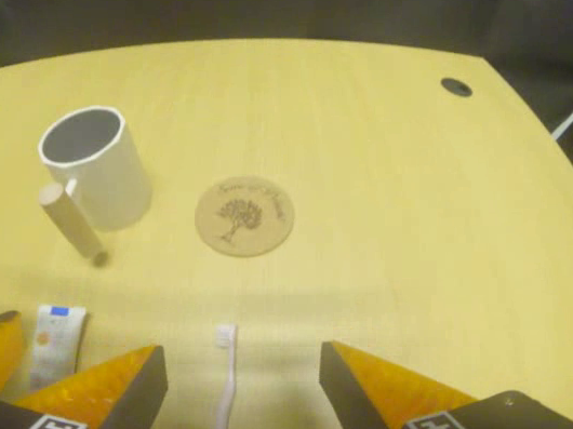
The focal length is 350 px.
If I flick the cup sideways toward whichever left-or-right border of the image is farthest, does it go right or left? right
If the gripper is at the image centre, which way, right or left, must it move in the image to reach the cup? left
